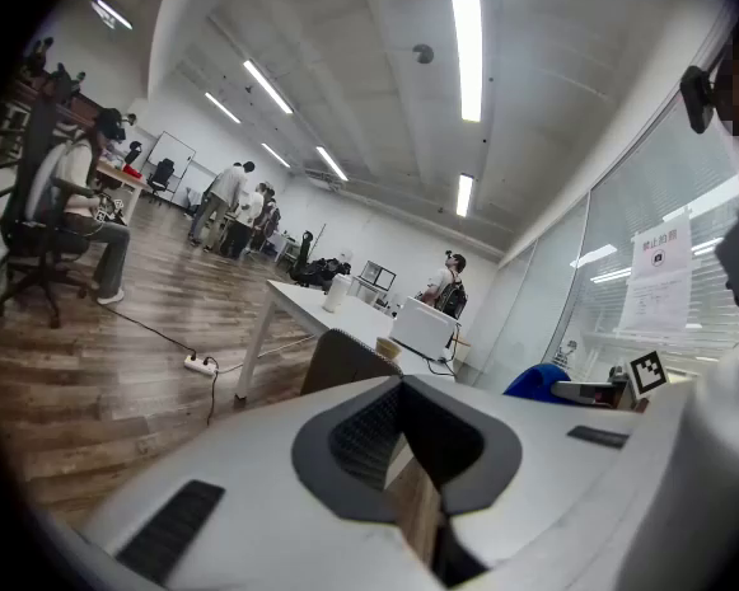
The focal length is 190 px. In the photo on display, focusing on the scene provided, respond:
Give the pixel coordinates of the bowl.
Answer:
[387, 347]

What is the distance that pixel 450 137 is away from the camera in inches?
97.39

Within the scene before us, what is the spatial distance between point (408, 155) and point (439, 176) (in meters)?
0.814

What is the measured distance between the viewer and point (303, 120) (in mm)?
3224

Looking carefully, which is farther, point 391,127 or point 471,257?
point 471,257

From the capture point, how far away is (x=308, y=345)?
2.150 meters

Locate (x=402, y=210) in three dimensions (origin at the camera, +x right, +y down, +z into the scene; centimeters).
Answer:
(80.9, -215.8, 449.5)

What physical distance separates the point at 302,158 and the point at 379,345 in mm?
6534

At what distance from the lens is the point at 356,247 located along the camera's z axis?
5.128m

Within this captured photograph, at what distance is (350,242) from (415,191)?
7.225 feet

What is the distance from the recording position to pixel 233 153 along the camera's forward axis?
3905 millimetres

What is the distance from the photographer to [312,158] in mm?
4836

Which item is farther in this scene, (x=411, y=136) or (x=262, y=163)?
(x=262, y=163)

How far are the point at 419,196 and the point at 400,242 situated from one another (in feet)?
4.131

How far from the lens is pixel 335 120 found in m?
3.134

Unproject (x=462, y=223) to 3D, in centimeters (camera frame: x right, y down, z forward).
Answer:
(218.7, -172.2, 401.8)

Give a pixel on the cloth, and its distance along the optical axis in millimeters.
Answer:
[541, 379], 233 millimeters

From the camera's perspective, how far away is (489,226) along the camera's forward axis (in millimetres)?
3802

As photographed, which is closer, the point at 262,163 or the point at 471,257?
the point at 471,257
